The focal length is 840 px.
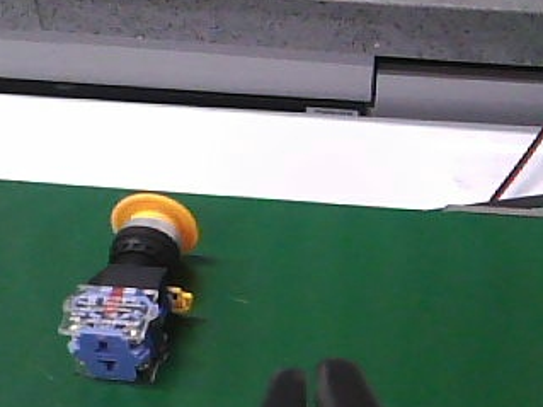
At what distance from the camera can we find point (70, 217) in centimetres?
40.8

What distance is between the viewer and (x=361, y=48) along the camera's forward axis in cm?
54.3

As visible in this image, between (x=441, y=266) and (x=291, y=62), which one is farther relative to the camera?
(x=291, y=62)

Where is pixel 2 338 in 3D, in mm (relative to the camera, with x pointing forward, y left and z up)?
(349, 109, -55)

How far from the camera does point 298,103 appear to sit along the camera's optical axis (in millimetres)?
603

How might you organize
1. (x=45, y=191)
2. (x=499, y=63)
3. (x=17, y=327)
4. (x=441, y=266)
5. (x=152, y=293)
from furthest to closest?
(x=499, y=63), (x=45, y=191), (x=441, y=266), (x=17, y=327), (x=152, y=293)

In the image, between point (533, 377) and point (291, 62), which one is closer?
point (533, 377)

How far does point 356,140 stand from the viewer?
56.5 cm

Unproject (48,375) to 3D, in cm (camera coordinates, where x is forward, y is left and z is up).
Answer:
(33.3, 8.7, -6.7)

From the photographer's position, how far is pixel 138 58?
59.1 centimetres

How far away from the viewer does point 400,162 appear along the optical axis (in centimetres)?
54.6

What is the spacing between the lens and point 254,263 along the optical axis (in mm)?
381

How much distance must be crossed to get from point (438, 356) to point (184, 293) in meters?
0.107

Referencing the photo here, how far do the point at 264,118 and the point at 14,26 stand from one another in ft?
0.579

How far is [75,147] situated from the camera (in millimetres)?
564

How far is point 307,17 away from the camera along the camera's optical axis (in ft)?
1.752

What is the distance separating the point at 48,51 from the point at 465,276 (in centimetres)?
35.7

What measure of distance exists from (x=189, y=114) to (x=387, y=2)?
0.160 metres

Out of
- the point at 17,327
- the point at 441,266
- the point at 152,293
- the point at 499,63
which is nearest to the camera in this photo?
the point at 152,293

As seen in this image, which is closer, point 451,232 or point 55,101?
point 451,232

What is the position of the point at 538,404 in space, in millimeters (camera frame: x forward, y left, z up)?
(317, -102, -77)

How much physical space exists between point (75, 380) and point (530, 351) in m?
0.181

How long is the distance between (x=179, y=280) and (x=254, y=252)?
3.7 cm
